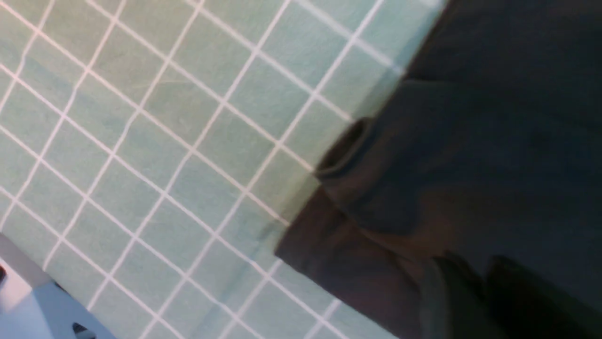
[INFO] spatial distance the spot at (76, 272) to the spot at (579, 274) (millimetres): 351
[INFO] viewer distance to the spot at (76, 272) (millimetres): 335
[INFO] nearer the camera, the spot at (45, 201) or the spot at (579, 274): spot at (579, 274)
[INFO] the spot at (56, 252) rearward offset from the spot at (494, 151) (millimetres): 87
[INFO] the spot at (45, 201) → the spot at (183, 117) length (millimetres): 138
[INFO] the spot at (183, 117) z-depth (millimetres): 295
[INFO] the spot at (233, 127) z distance from camera (millimetres): 288
